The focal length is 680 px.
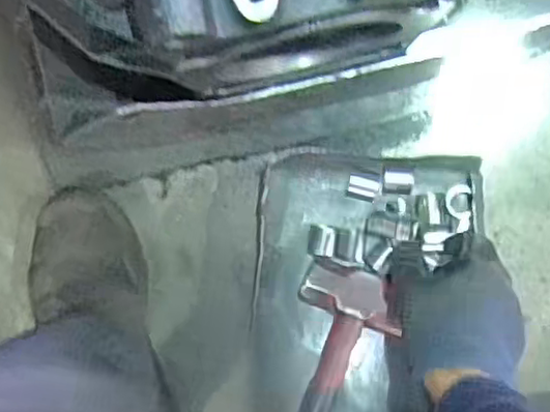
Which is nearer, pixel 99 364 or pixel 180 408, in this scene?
pixel 99 364

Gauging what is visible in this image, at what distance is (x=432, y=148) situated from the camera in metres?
0.61

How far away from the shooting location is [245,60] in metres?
0.46

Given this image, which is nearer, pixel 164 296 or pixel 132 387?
pixel 132 387

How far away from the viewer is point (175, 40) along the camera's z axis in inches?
11.98

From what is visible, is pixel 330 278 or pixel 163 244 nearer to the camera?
pixel 330 278

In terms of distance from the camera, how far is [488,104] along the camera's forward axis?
1.963 ft

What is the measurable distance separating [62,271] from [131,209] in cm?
8.5

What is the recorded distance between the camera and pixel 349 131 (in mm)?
615

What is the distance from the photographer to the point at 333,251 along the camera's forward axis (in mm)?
598

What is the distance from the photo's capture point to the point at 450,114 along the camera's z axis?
1.989 feet

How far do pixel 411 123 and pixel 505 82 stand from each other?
8.9 cm

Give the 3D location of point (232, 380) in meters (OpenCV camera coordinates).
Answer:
(-0.039, 0.162, 0.625)

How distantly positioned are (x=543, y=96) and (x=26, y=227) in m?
0.48

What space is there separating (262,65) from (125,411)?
287 mm

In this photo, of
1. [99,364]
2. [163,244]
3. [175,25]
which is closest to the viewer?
[175,25]

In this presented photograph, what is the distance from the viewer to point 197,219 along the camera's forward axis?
63.7 centimetres

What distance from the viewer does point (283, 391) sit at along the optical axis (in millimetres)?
609

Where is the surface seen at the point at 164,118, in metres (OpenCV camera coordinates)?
(-0.098, -0.077, 0.615)

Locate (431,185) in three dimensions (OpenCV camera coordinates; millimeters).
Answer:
(140, -18, 601)

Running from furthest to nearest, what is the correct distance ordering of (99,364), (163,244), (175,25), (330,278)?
(163,244), (330,278), (99,364), (175,25)

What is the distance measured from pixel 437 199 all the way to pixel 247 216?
0.571ft

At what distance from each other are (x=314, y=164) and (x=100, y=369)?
0.822ft
